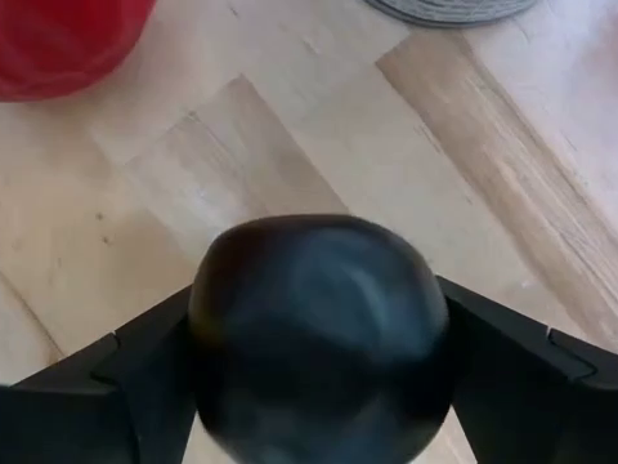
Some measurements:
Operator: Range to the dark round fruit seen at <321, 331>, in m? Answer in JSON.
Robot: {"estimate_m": 0.073}
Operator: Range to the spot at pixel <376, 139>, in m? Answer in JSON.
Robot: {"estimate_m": 0.118}
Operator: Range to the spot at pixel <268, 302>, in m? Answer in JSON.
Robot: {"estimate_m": 0.073}
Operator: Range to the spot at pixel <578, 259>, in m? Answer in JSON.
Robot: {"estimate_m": 0.124}
